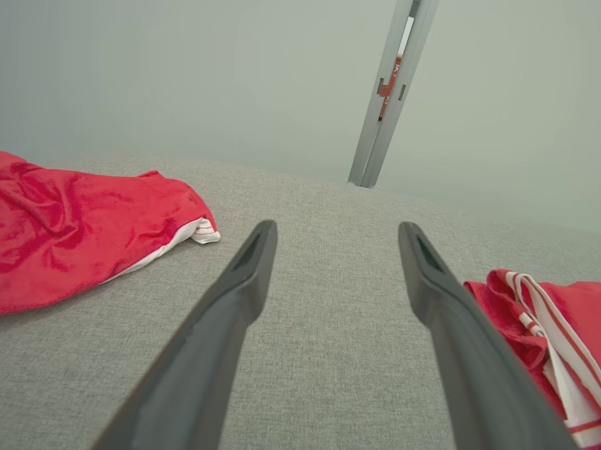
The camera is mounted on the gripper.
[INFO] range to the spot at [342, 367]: 0.211 metres
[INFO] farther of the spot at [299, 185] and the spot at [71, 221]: the spot at [299, 185]
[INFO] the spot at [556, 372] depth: 0.201 metres
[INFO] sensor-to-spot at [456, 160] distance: 0.756 metres
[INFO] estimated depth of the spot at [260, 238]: 0.094 metres
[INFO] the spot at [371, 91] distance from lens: 0.672 metres
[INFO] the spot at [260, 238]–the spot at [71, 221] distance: 0.246 metres
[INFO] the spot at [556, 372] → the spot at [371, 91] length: 0.626 metres
